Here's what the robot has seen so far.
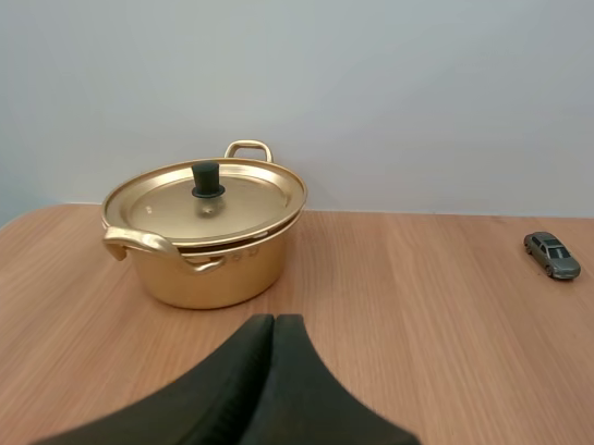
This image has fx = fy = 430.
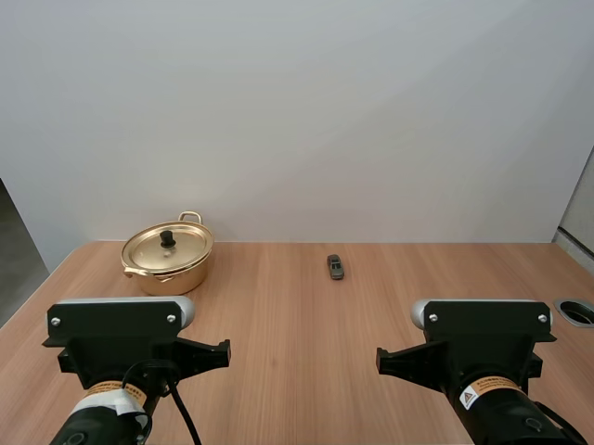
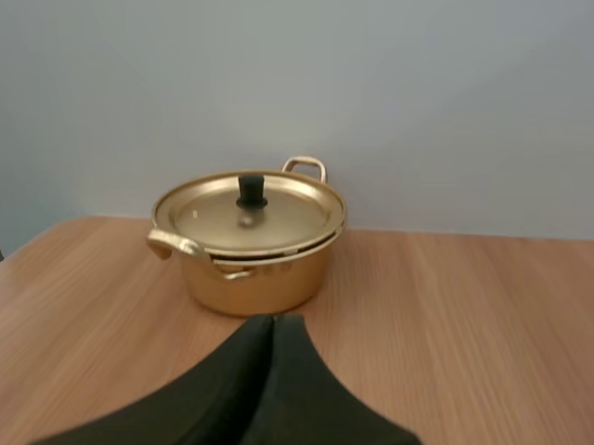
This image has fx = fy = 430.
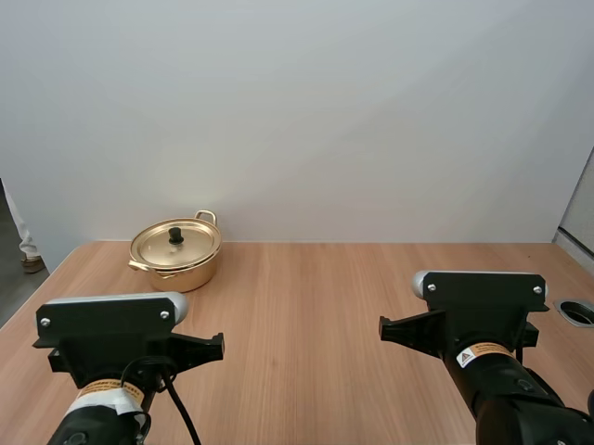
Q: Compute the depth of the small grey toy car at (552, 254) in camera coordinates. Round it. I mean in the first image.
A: 0.38 m.
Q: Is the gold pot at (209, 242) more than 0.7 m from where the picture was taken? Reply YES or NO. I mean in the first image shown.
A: NO.
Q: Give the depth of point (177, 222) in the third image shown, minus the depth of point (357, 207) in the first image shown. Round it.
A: -0.14 m.
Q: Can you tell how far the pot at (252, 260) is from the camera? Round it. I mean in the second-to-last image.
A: 0.31 m.
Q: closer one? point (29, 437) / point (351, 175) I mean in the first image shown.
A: Point (29, 437).
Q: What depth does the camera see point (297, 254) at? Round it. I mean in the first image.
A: 0.42 m.
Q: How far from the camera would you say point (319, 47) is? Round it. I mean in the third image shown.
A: 0.42 m.
